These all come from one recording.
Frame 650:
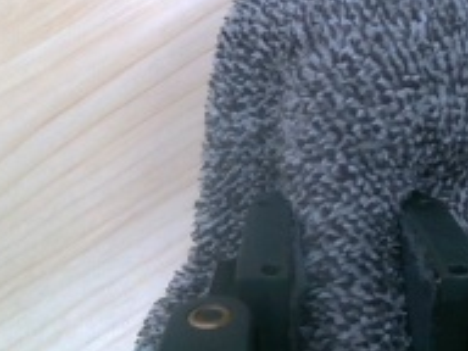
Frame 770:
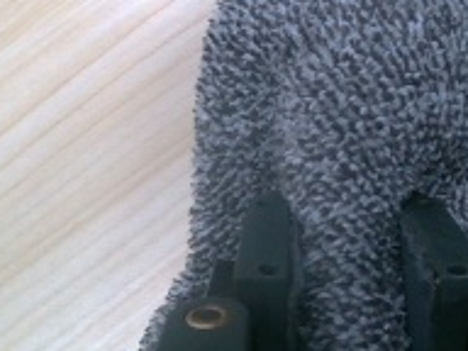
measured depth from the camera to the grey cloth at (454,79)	9.4 centimetres
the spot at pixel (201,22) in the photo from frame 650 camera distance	19.3 centimetres
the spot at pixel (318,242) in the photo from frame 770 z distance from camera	9.3 centimetres
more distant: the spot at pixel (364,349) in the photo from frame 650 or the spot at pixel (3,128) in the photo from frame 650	The spot at pixel (3,128) in the photo from frame 650
